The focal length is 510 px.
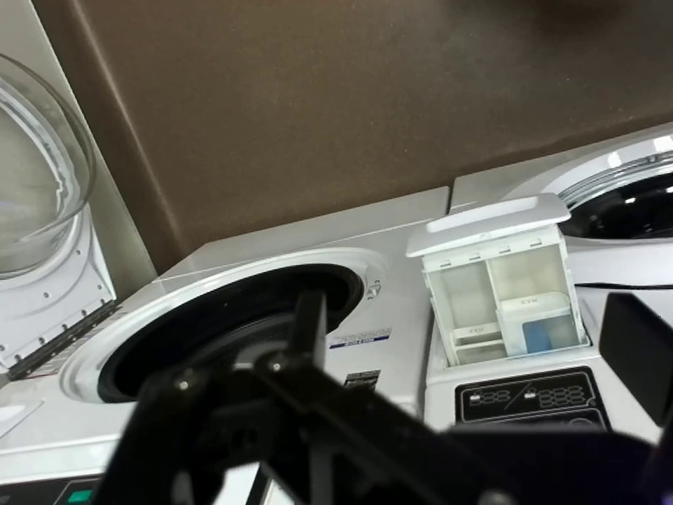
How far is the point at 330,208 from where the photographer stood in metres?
1.41

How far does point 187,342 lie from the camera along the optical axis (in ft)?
3.44

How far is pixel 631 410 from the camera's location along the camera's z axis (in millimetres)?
355

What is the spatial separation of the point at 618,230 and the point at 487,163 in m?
0.52

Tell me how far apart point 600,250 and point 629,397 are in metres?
0.18

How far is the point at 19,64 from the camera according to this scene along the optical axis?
1147 millimetres

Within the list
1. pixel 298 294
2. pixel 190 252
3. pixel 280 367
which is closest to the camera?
pixel 280 367

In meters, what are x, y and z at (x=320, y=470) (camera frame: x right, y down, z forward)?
(-0.003, 0.041, 0.098)

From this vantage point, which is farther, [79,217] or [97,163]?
[97,163]

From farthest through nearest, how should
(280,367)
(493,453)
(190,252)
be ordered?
(190,252) → (280,367) → (493,453)

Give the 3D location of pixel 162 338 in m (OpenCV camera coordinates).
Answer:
(-0.332, 0.165, 1.010)

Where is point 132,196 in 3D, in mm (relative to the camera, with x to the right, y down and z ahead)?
(-560, -154, 1456)

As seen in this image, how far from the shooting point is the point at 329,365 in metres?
0.56

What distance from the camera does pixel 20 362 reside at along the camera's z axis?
89.6 centimetres

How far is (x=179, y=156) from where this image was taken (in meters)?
1.47

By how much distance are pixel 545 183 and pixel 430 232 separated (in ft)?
1.39

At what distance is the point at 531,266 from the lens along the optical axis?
45.1cm

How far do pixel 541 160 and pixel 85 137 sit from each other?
41.03 inches

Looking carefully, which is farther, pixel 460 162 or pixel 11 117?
pixel 460 162

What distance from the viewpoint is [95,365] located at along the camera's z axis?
0.89 m

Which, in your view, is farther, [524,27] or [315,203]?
[315,203]

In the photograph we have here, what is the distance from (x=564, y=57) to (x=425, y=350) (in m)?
0.90

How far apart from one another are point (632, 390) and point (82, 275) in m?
1.10
